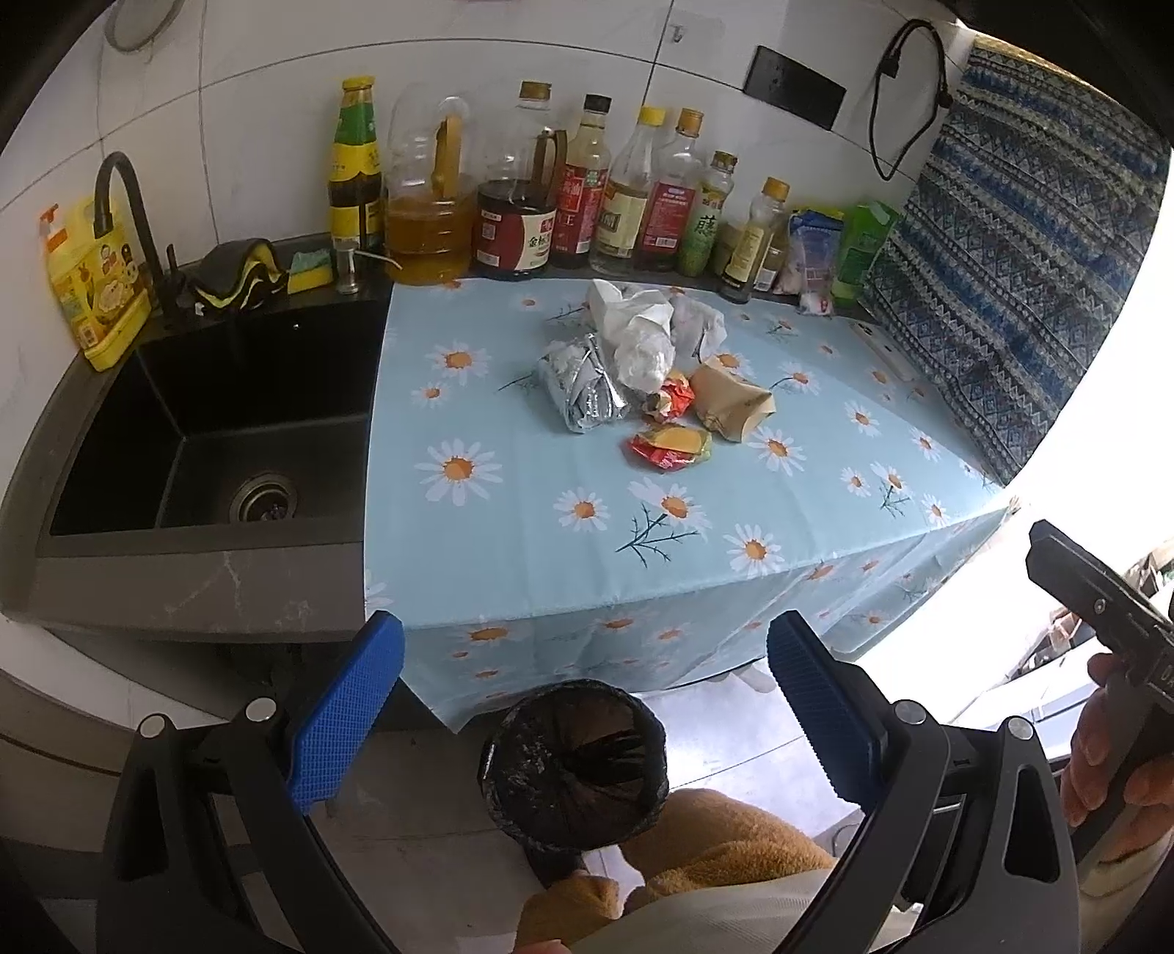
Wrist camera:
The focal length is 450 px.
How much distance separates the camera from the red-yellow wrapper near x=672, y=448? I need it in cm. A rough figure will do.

roughly 37cm

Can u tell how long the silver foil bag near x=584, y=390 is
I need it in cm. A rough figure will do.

roughly 8cm

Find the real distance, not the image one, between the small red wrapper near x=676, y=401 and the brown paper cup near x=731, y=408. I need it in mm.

roughly 56mm

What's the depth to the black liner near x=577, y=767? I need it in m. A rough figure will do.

roughly 0.63m

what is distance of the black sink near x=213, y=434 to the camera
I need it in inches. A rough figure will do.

roughly 20in

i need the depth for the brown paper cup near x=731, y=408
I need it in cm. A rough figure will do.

roughly 40cm

